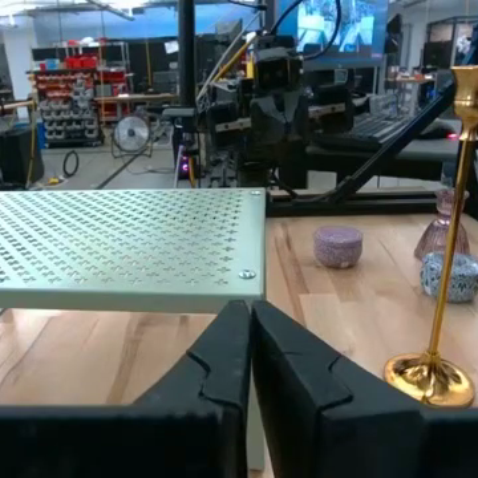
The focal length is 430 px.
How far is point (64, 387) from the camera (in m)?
0.380
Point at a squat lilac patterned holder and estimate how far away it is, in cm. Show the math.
Location: (337, 240)
Endpoints: (315, 247), (361, 247)
Size in the image = 361 − 315 = 46 px
Actual size ≈ 5.9 cm
Distance from the camera = focal length × actual size / size in the image = 430 × 5.9 / 46 = 55.2 cm
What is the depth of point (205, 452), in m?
0.036
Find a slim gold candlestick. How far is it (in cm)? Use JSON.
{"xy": [421, 373], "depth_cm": 33.4}
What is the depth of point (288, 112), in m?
0.527
